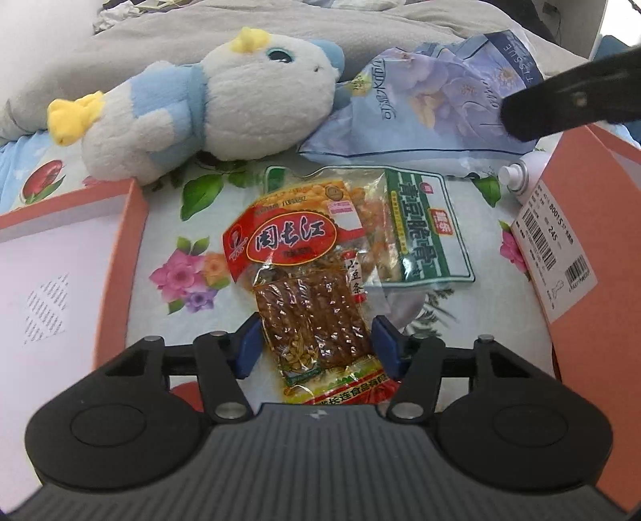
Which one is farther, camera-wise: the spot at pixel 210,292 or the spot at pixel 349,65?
spot at pixel 349,65
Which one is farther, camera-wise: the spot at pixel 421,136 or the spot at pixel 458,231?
spot at pixel 421,136
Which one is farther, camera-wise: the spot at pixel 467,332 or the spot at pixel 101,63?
spot at pixel 101,63
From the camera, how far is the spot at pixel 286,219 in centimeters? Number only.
17.6
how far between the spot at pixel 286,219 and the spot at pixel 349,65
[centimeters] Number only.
22.8
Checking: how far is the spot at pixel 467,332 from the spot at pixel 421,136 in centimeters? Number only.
17.0
